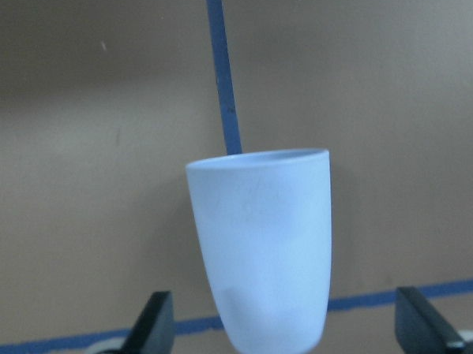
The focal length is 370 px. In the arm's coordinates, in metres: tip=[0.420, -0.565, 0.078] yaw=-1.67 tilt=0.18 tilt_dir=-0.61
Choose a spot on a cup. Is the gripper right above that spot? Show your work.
Cup: pixel (262, 203)
Spot straight below the gripper: (278, 290)
Error right in the picture ~ -0.007 m
Error up in the picture ~ 0.041 m
Picture right, in the arm's axes = (cos(yaw), sin(yaw)) = (cos(-1.67), sin(-1.67)) = (-0.099, -0.995)
Picture up, in the arm's axes = (-sin(yaw), cos(yaw)) = (0.995, -0.099)
Move = error right * picture right + error up * picture up = -0.007 * (-0.099, -0.995) + 0.041 * (0.995, -0.099) = (0.041, 0.003) m
Goal = tip + move = (0.420, -0.565) + (0.041, 0.003) = (0.461, -0.562) m
Length of the move = sqrt(0.041**2 + 0.003**2) = 0.041 m
Lined up (within 0.02 m)? 0.041 >= 0.02, so no
